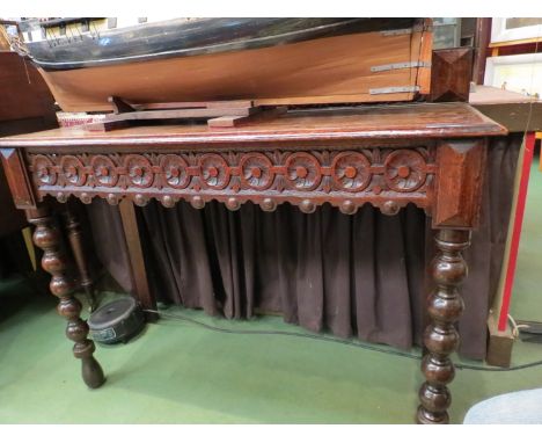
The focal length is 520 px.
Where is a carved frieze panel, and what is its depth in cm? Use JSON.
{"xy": [246, 179], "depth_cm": 120.2}
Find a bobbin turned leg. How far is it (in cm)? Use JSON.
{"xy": [442, 327], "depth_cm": 123.3}
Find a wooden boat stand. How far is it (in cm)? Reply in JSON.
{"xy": [181, 113], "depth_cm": 141.0}
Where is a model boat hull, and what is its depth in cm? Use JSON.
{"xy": [259, 74], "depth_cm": 133.4}
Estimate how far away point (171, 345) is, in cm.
192.0
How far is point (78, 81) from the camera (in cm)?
147.4
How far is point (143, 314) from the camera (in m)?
2.043
